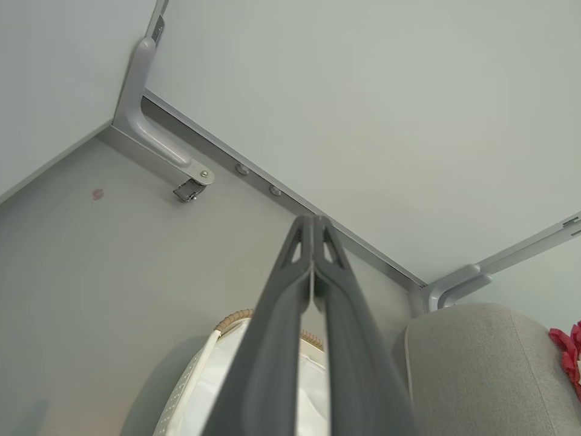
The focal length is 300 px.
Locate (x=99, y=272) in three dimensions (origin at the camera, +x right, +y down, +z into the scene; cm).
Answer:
(-30.2, 8.7, 47.5)

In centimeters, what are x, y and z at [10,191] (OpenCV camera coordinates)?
(-36.9, -3.5, 38.7)

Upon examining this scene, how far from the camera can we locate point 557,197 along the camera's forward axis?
2.063 feet

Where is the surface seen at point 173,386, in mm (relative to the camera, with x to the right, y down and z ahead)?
(-175, 253, 450)

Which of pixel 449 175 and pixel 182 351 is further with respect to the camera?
pixel 449 175

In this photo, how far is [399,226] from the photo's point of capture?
2.520 ft

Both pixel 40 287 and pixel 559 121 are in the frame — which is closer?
pixel 40 287

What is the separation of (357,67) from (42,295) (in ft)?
2.037

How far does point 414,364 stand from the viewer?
586mm

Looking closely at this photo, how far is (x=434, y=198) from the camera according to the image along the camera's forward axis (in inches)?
27.20

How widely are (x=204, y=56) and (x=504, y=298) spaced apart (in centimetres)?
106.4

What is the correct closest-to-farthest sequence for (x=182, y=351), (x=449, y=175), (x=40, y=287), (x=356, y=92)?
(x=40, y=287), (x=182, y=351), (x=356, y=92), (x=449, y=175)

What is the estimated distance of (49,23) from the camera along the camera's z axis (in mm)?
267

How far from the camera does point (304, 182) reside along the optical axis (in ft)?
2.387

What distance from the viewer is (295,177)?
719 mm

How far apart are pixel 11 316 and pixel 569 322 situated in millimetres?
1413

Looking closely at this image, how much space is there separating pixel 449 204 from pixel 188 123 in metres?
0.646

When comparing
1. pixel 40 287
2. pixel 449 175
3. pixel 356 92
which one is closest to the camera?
pixel 40 287

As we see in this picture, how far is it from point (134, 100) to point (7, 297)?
350 millimetres

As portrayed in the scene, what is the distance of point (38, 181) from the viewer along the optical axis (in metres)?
0.491

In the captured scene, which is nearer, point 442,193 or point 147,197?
point 147,197

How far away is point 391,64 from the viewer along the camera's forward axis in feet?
1.682

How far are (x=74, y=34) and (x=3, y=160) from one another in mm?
168
